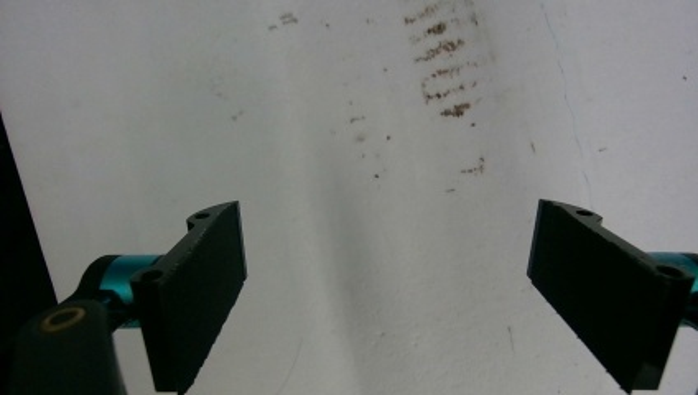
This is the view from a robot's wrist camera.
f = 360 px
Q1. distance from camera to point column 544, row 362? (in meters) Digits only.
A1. 0.200

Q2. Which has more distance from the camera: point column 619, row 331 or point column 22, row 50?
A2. point column 22, row 50

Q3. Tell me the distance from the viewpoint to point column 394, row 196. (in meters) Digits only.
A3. 0.196

